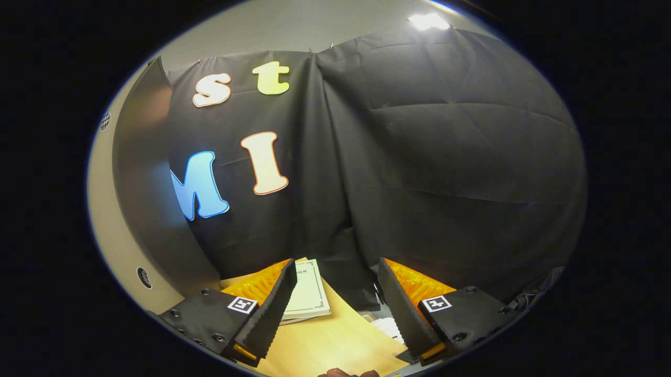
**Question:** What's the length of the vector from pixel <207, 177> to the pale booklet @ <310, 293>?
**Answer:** around 0.619 meters

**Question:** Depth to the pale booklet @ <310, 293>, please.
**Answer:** around 0.415 meters

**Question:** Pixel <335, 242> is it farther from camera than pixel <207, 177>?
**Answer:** yep

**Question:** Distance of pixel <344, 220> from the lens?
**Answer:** around 0.826 meters

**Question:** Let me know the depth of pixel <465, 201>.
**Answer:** around 0.435 meters

